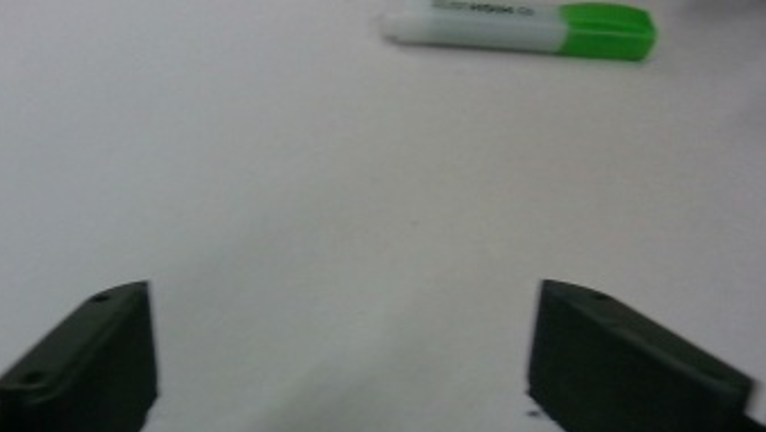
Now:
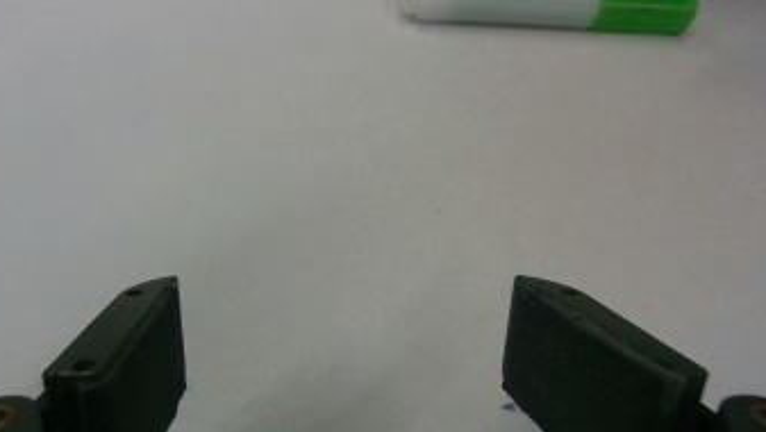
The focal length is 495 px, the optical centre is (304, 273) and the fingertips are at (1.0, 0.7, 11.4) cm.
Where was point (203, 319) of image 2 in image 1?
[187, 324]
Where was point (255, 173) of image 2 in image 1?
[241, 185]
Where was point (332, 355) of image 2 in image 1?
[317, 360]
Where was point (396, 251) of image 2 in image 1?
[376, 259]
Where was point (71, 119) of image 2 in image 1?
[65, 127]
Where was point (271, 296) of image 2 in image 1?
[255, 303]
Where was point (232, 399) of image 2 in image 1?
[214, 403]
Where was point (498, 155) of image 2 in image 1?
[474, 170]
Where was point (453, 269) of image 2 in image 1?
[430, 277]
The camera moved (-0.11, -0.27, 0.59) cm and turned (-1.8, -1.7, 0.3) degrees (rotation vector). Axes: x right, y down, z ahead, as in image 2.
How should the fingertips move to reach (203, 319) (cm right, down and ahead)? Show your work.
Match in image 1: (187, 324)
Lens distortion: small
With the camera's turn undone = (187, 324) rotated by (1.8, 1.7, -0.3) degrees = (203, 309)
Disparity in y = 309 - 319 = -10 px
Pixels from centre = 309 - 273 = 36 px
Depth = (focal length · move down - pixels from centre · move ahead) / disparity = (495 · (-0.27) - 36 · 0.59) / (-10) = (-133.65 - 21.24) / (-10) = -154.89 / (-10) = 15.5 cm
Right of the camera = (x - centre x) · depth / focal length = (203 - 304) · 15.5 / 495 = -3.2 cm
Down from the camera = (y - centre y) · depth / focal length = (319 - 273) · 15.5 / 495 = 1.4 cm
From the fingertips = (right, down, depth) - fingertips = (-3.2, 1.4, 15.5) - (1.0, 0.7, 11.4) = (-4.2, 0.7, 4.1) cm
Between the fingers? no
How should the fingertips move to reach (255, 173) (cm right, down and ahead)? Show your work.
Match in image 1: (241, 185)
Lens distortion: small
With the camera's turn undone = (241, 185) rotated by (1.8, 1.7, -0.3) degrees = (255, 169)
Disparity in y = 169 - 173 = -4 px, too small to triangulate
Estimated depth ≈ 18.0 cm
Right of the camera = (x - centre x) · depth / focal length = (255 - 304) · 18.0 / 495 = -1.8 cm
Down from the camera = (y - centre y) · depth / focal length = (173 - 273) · 18.0 / 495 = -3.6 cm
From the fingertips = (right, down, depth) - fingertips = (-1.8, -3.6, 18.0) - (1.0, 0.7, 11.4) = (-2.8, -4.3, 6.6) cm
Between the fingers? no
